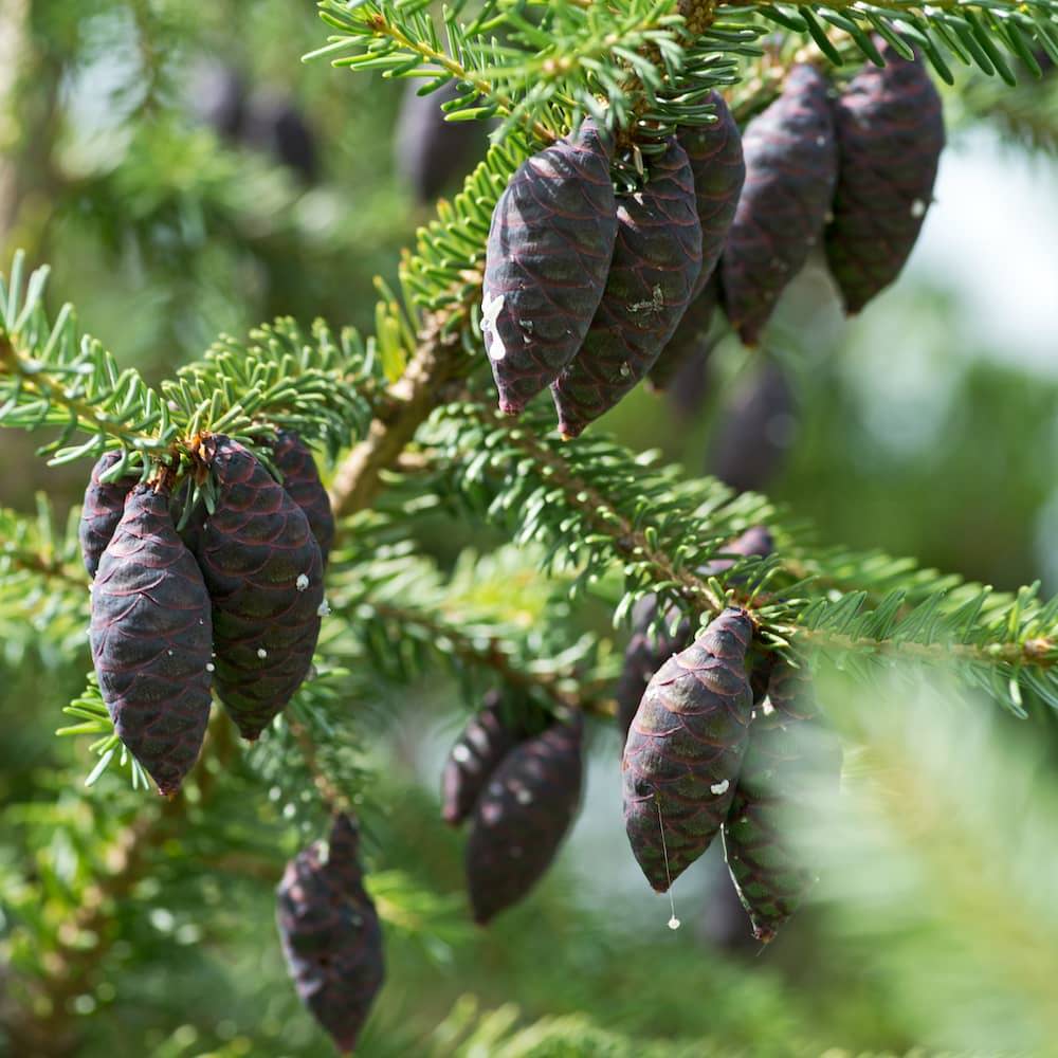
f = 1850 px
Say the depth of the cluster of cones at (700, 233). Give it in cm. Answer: About 22.9 centimetres
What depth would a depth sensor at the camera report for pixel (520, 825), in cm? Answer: About 28.4 centimetres
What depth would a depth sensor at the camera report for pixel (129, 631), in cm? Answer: About 21.5 centimetres
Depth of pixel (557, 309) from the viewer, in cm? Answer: About 21.5 centimetres
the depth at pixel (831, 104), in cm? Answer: About 26.9 centimetres
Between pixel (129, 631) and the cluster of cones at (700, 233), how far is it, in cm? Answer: About 8.4 centimetres
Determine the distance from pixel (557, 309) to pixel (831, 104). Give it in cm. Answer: About 7.7 centimetres
